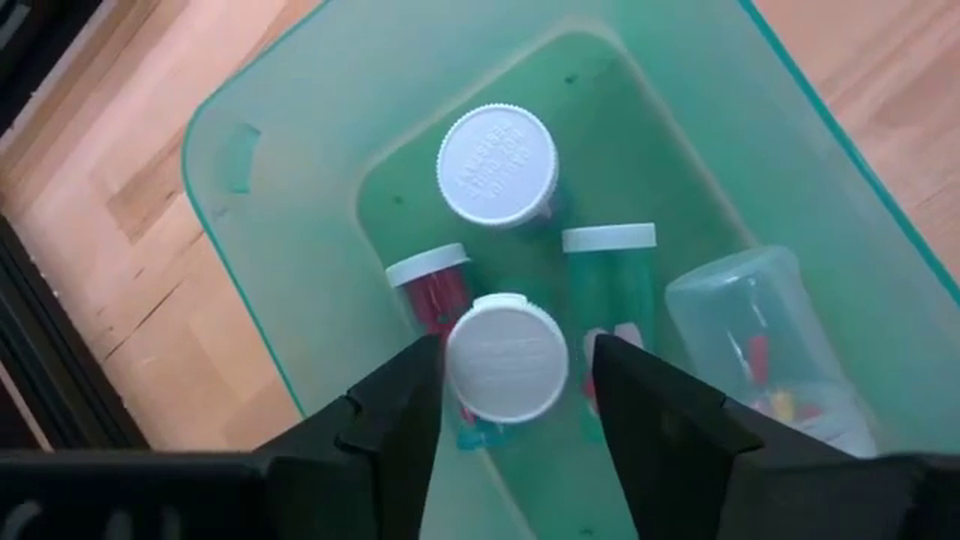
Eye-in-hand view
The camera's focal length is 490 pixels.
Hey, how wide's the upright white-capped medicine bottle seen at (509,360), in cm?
3
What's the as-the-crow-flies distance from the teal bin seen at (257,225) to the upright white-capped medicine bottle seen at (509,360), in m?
0.14
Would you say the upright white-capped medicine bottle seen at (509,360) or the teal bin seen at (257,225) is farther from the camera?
teal bin
